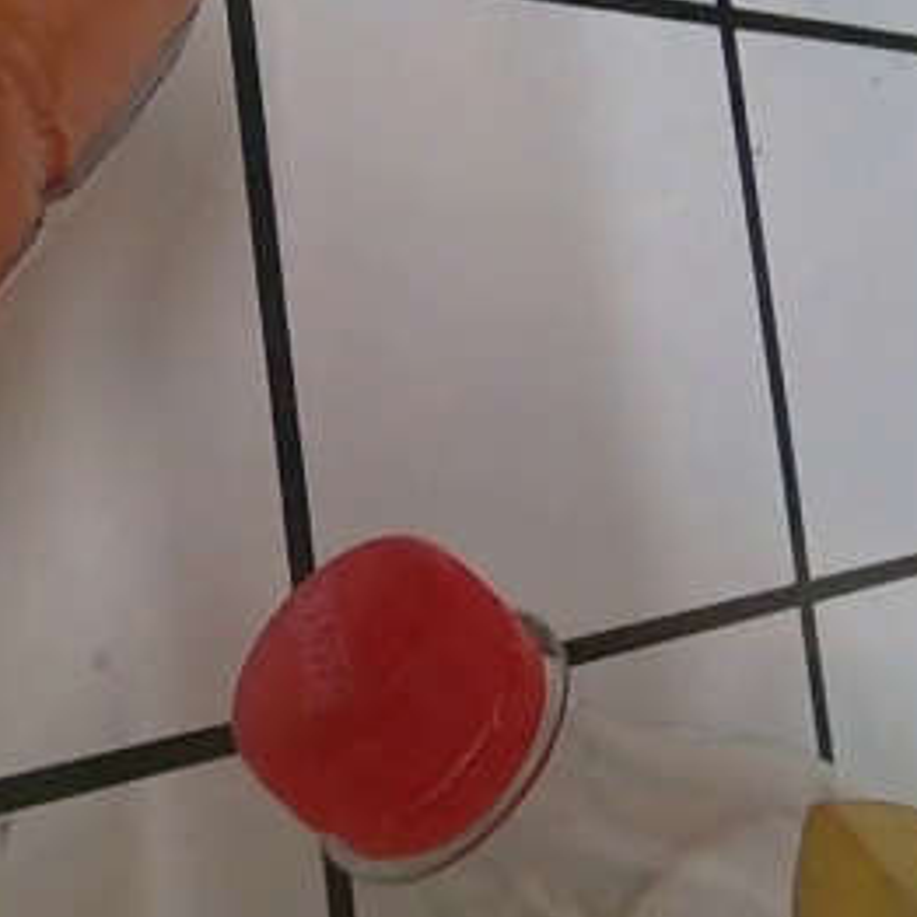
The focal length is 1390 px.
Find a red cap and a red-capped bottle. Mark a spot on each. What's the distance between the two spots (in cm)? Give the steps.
Red cap: pixel (390, 708), depth ≈ 13.3 cm
Red-capped bottle: pixel (607, 862), depth ≈ 19.8 cm
Difference across the image ≈ 5.1 cm
Depth difference = 19.8 − 13.3 = 6.5 cm
Straight-line distance = √(difference across the image² + depth difference²) = √(5.1² + 6.5²) = 8.3 cm
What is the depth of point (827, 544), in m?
0.24
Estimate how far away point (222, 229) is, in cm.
17.4
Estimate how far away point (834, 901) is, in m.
0.09
